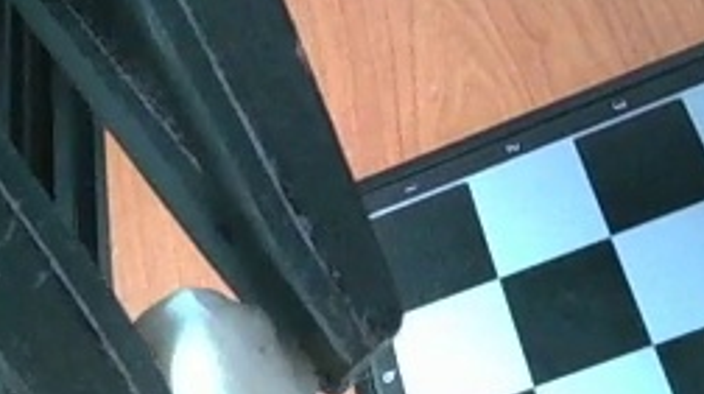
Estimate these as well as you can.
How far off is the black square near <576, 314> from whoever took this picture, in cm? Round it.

About 28 cm.

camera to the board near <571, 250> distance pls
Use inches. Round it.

About 11 in.

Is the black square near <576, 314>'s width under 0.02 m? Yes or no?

No.

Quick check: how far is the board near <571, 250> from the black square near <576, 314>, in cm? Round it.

About 2 cm.

